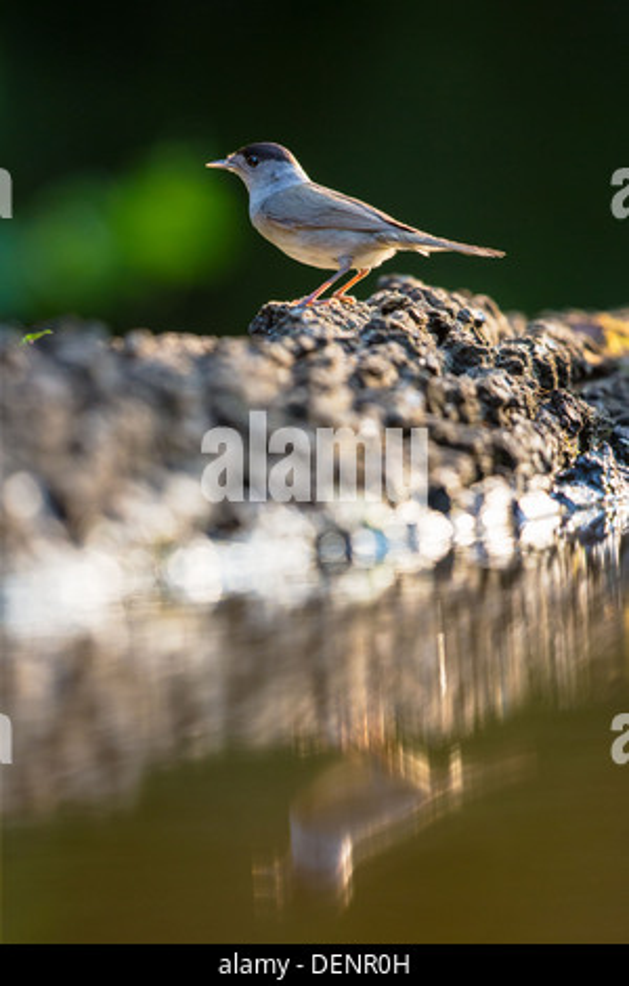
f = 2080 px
The small bird at (323, 221) is approximately 5.4 cm in width.
The estimated length of the small bird at (323, 221) is 13.8 cm.
